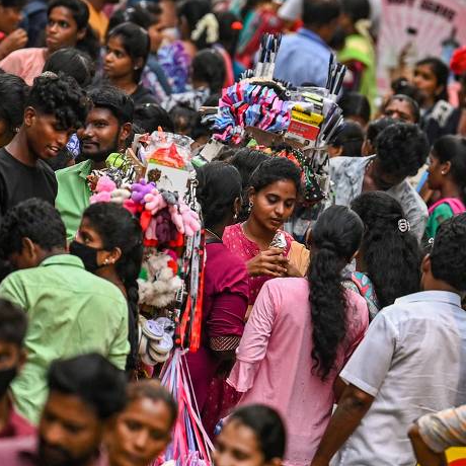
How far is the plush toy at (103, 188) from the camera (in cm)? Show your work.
Opposite edges: (105, 175), (94, 203)
Actual size ≈ 13.5 cm
Size in pixels = √((105 − 94)² + (203 − 175)²) = 30 px
Focal length ≈ 2990 px
Depth = focal length × actual size ÷ size in pixels = 2990 × 13.5 ÷ 30 = 1345.5 cm
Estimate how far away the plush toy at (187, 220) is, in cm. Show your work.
Opposite edges: (170, 207), (198, 231)
Actual size ≈ 16.6 cm
Size in pixels = √((198 − 170)² + (231 − 207)²) = 37 px
Depth = focal length × actual size ÷ size in pixels = 2990 × 16.6 ÷ 37 = 1341.5 cm
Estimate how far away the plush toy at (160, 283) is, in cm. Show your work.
Opposite edges: (160, 252), (160, 308)
Actual size ≈ 25.6 cm
Size in pixels = 308 − 252 = 56 px
Depth = focal length × actual size ÷ size in pixels = 2990 × 25.6 ÷ 56 = 1366.9 cm
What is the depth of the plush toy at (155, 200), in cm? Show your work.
Opposite edges: (144, 206), (162, 194)
Actual size ≈ 10.0 cm
Size in pixels = √((162 − 144)² + (206 − 194)²) = 22 px
Depth = focal length × actual size ÷ size in pixels = 2990 × 10.0 ÷ 22 = 1359.1 cm
